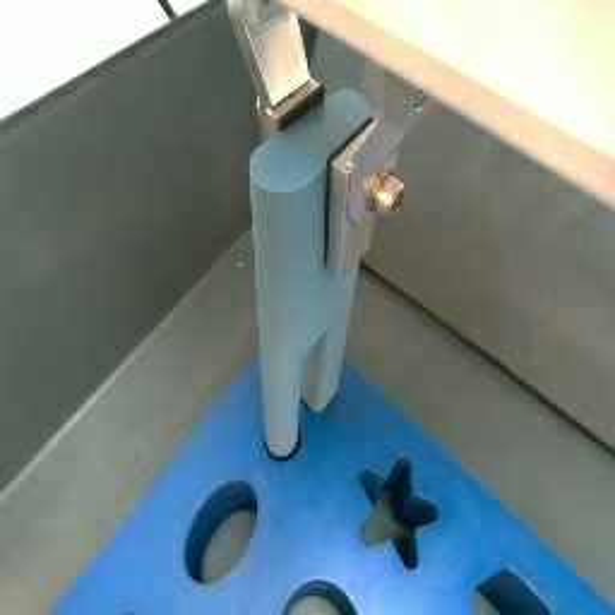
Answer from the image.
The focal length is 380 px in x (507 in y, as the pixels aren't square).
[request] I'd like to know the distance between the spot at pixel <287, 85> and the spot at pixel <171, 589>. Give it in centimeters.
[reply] Estimated: 18.9 centimeters.
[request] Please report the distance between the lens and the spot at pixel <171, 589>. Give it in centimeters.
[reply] 19.2 centimeters from the camera.
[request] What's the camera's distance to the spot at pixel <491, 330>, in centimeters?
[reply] Maybe 30.9 centimeters.
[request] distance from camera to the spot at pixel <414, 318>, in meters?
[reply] Maybe 0.336 meters.
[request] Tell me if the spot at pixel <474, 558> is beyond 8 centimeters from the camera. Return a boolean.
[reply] True
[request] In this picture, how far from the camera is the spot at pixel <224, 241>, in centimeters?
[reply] It's roughly 36.0 centimeters from the lens.
